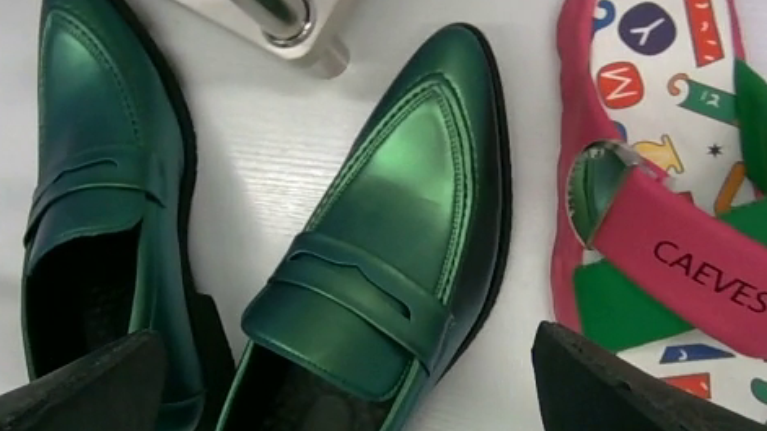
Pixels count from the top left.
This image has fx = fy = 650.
For the flip-flop @ column 689, row 213 to stay on its side of the gripper but get farther away, must it move right or left in the camera's view?
[1] left [2] right
[2] right
Suppose the flip-flop @ column 689, row 213 is centered in the frame; which way should the camera turn to center the glossy dark green loafer @ column 378, row 295 instead, left or right?
[1] right [2] left
[2] left
After mirroring the image top-to-bottom, which would appear higher, the glossy dark green loafer @ column 378, row 295 or the flip-flop @ column 689, row 213?
[1] the flip-flop [2] the glossy dark green loafer
[2] the glossy dark green loafer
